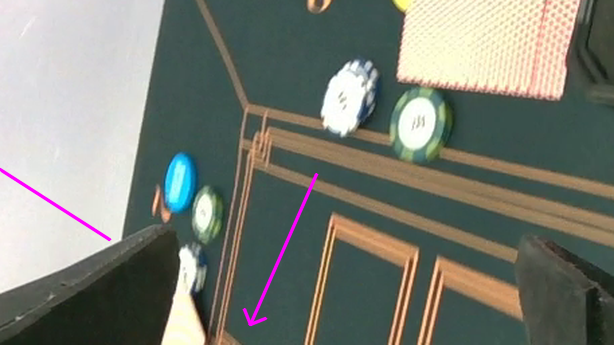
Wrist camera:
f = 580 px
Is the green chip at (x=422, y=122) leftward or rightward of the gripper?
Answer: Right.
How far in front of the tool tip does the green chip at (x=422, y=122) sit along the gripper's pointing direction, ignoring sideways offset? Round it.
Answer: 6 inches.
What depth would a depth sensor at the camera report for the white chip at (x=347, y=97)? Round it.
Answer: 14 inches.
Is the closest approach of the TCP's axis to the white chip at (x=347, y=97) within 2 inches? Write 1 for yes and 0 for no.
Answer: 0
